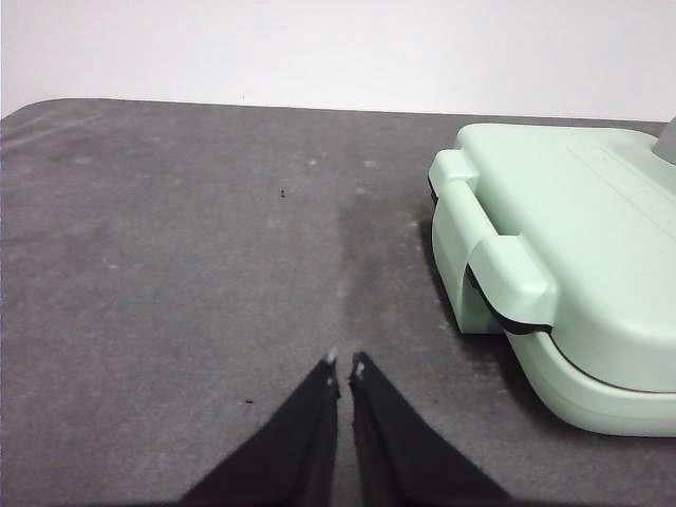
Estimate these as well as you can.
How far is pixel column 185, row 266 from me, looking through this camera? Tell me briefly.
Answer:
It's roughly 35.1 cm from the lens.
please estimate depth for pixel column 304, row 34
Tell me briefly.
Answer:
Looks like 63.7 cm.
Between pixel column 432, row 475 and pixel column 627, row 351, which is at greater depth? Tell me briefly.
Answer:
Pixel column 627, row 351 is more distant.
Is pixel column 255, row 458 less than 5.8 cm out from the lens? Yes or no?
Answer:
No.
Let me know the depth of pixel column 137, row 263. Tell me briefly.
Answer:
It's about 35.2 cm away.
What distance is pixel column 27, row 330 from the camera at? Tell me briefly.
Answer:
I'd say 28.9 cm.
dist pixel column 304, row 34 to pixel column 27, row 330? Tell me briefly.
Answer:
50.3 cm or so.
